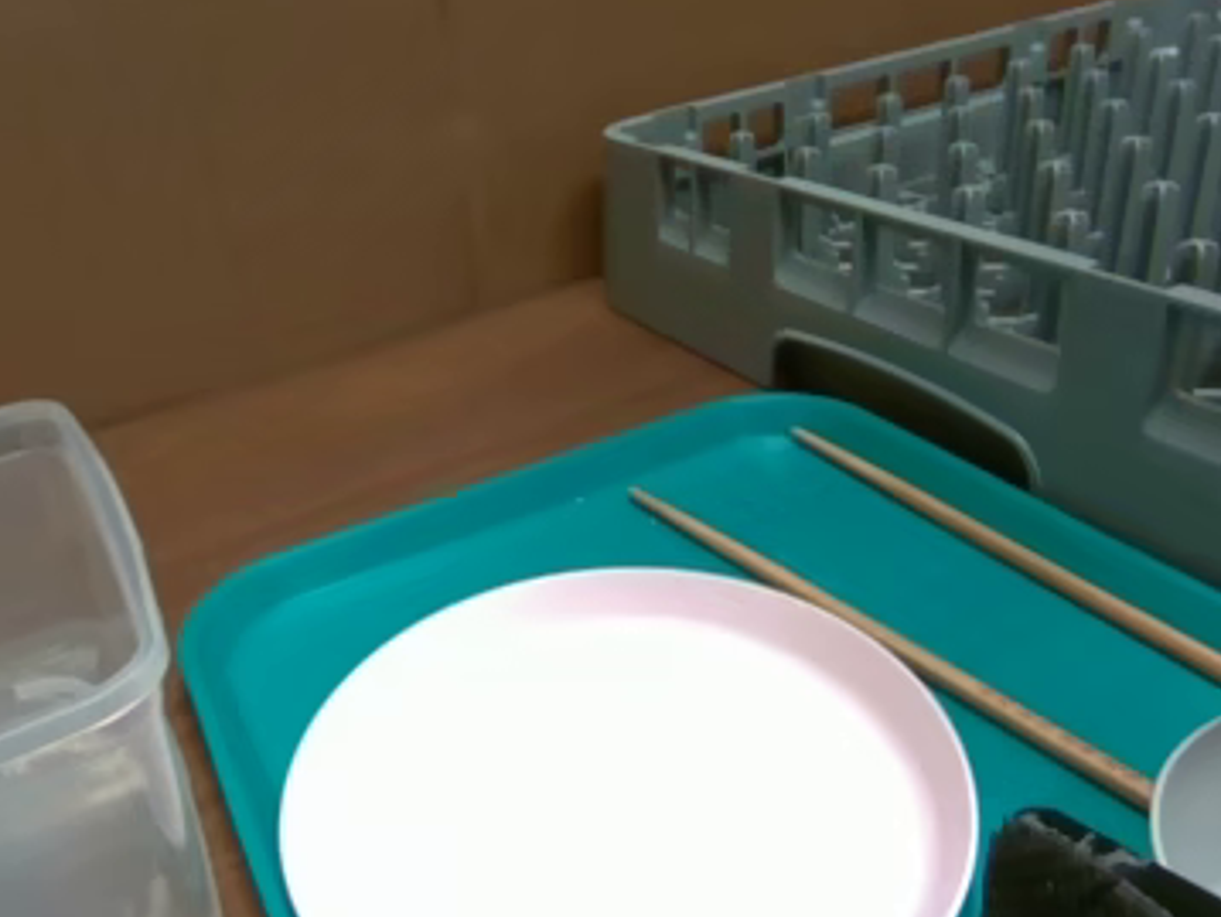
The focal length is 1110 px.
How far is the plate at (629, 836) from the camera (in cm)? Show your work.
Real span ≈ 18.2 cm
Edges: (281, 819), (973, 819)
Span in the image = 973 - 281 = 692 px
Distance = focal length · real span / span in the image = 1110 · 18.2 / 692 = 29.2 cm
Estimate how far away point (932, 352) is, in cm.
44.1
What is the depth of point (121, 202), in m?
0.567
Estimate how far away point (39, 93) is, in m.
0.531
